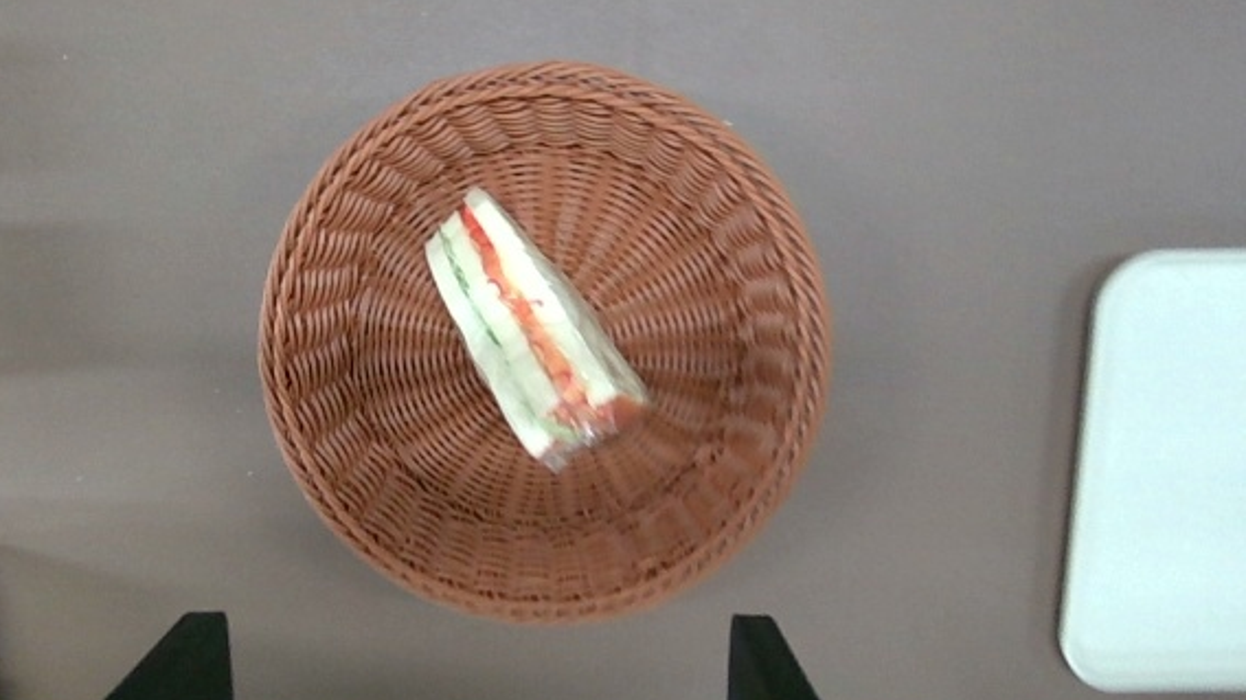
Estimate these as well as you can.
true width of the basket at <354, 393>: 29.1 centimeters
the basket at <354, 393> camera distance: 48.4 centimeters
